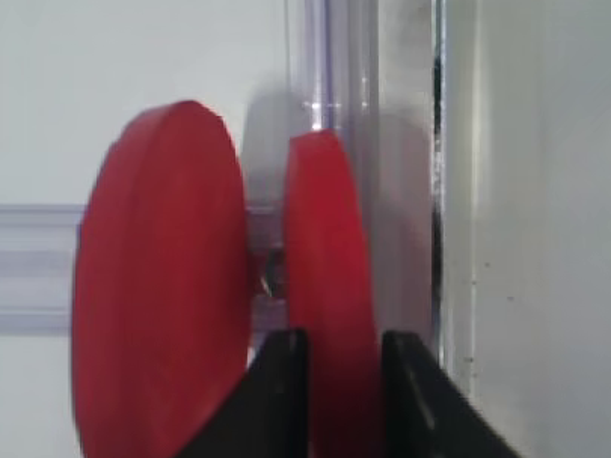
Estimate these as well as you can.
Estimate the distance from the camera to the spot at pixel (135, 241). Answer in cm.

11.3 centimeters

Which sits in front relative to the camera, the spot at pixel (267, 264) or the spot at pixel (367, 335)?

the spot at pixel (367, 335)

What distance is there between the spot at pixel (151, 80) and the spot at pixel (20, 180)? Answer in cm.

4.5 centimeters

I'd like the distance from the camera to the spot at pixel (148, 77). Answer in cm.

18.7 centimeters

